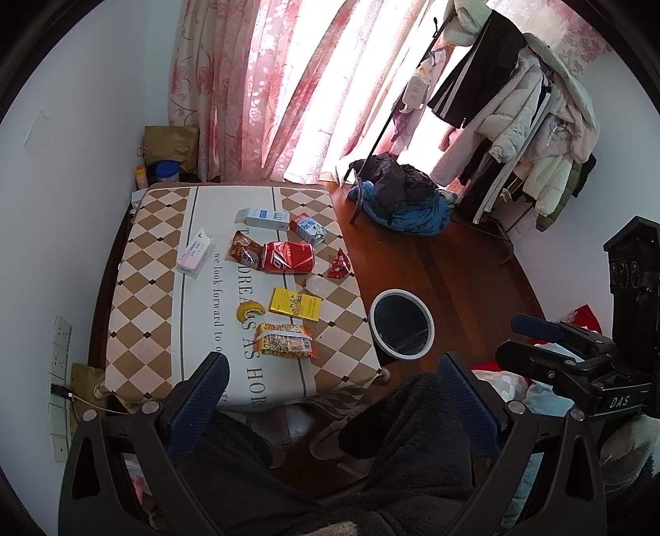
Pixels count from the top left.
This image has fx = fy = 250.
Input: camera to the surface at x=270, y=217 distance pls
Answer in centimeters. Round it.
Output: 59
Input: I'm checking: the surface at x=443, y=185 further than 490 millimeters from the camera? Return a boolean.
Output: true
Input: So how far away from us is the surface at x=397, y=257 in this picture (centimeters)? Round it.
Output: 135
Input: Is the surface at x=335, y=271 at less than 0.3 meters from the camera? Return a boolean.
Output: false
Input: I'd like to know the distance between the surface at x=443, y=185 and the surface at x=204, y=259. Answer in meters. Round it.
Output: 1.22
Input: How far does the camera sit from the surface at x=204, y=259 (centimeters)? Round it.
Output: 51
